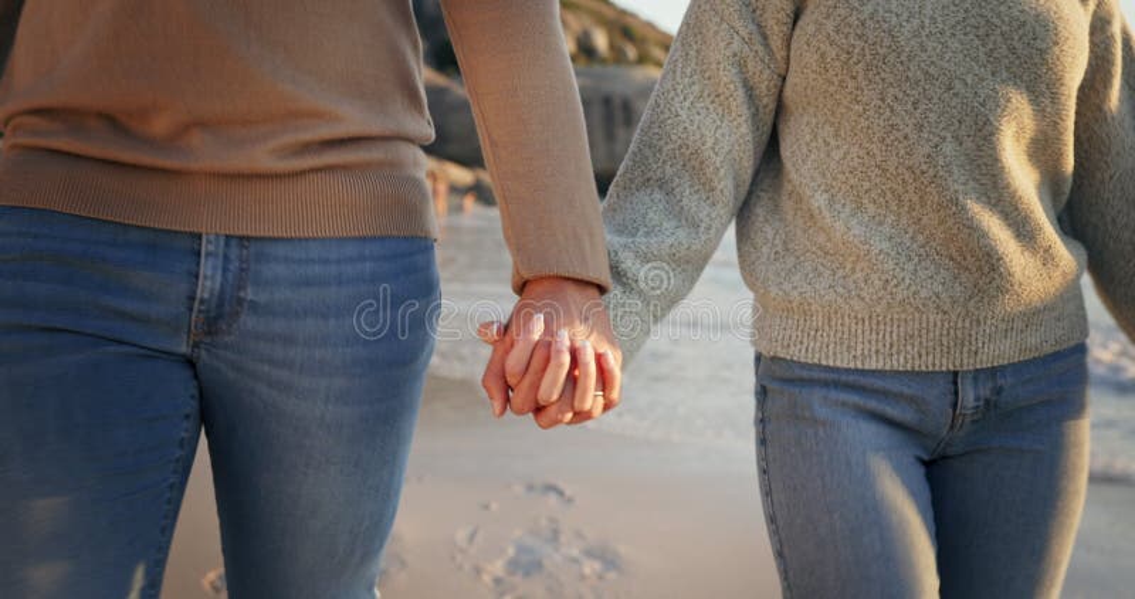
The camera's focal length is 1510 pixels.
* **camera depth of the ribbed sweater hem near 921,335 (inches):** 61
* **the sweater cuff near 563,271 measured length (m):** 0.09
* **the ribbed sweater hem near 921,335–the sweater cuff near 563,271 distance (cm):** 40
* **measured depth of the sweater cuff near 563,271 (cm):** 138
